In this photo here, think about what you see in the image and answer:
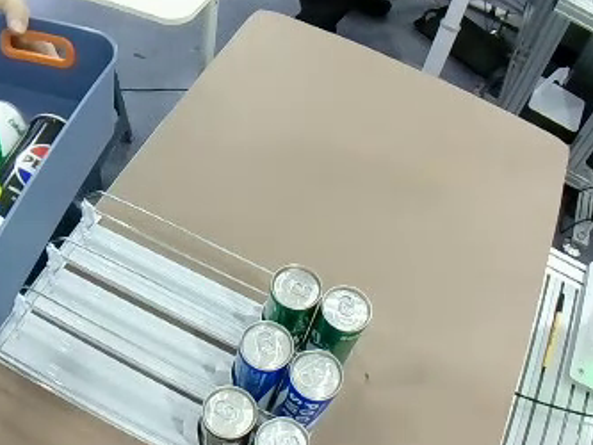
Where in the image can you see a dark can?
(16, 175)

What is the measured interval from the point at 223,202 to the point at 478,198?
38.1cm

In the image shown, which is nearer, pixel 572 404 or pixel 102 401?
pixel 102 401

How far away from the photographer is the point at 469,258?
87.4cm

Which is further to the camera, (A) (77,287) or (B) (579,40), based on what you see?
(B) (579,40)

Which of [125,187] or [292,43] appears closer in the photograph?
[125,187]

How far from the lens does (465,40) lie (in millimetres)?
2639

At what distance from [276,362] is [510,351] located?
374mm

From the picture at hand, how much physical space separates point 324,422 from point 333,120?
47.1 centimetres

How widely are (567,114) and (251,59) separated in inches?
59.32

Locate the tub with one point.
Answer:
(72, 109)

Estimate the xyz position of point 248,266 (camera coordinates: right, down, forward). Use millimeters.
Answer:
(-60, 54, 803)

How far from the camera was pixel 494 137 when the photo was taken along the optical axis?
1.025 metres

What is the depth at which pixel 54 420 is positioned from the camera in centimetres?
64.7

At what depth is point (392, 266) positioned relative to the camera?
0.842 meters

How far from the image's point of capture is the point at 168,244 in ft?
2.626

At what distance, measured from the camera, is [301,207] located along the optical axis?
870mm

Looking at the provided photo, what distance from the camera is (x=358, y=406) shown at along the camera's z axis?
723mm

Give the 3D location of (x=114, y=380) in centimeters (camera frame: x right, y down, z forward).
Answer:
(-20.3, 17.4, 68.1)
